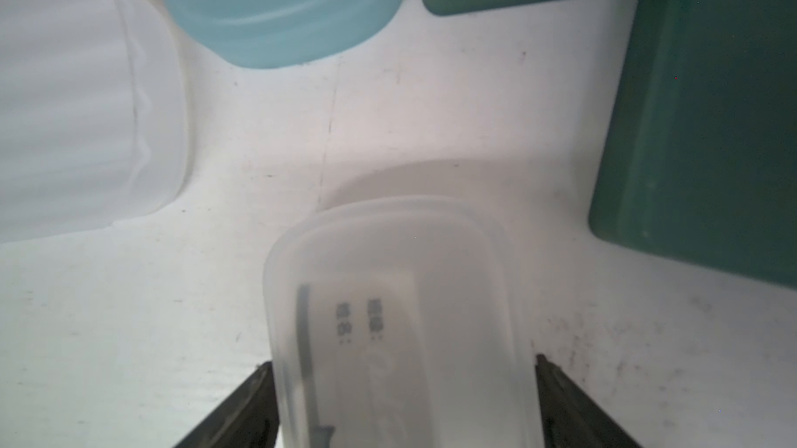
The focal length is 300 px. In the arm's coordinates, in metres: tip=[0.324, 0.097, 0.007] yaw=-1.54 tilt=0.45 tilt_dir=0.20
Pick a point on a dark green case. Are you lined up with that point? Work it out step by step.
Dark green case: at (707, 191)
Spot straight below the gripper: (414, 375)
Gap right in the picture ≈ 0.069 m
Gap up in the picture ≈ 0.056 m
Picture right, in the arm's axes = (cos(yaw), sin(yaw)) = (cos(-1.54), sin(-1.54)) = (0.031, -1.000)
Picture up, in the arm's axes = (-sin(yaw), cos(yaw)) = (1.000, 0.031)
Move = gap right × picture right + gap up × picture up = 0.069 × (0.031, -1.000) + 0.056 × (1.000, 0.031) = (0.058, -0.067) m
Goal = tip + move = (0.324, 0.097) + (0.058, -0.067) = (0.382, 0.030) m
Distance to move = √(0.058² + (-0.067)²) = 0.089 m
Lined up (within 0.02 m)? 0.089 ≥ 0.02, so no
